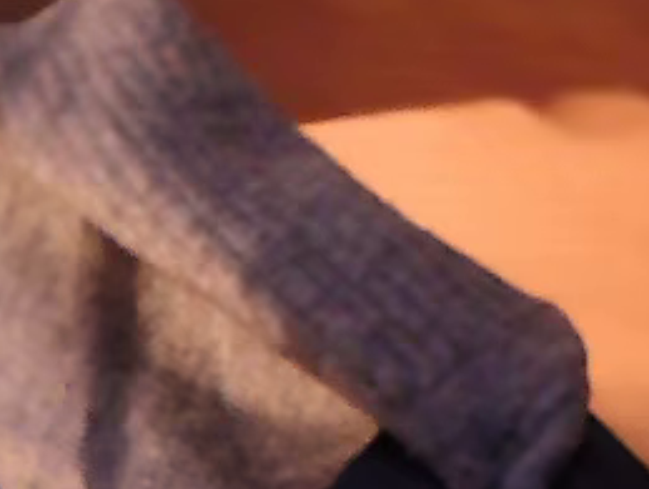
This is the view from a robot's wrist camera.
The grey-taupe sock at (111, 297) vs the spot at (547, 292): is the first one nearer the camera? (Y/N) Y.
Looking at this photo, what's the depth of the spot at (377, 384)? ~108 millimetres.
From this vantage point, how far off is the spot at (216, 121)? ~129 millimetres.
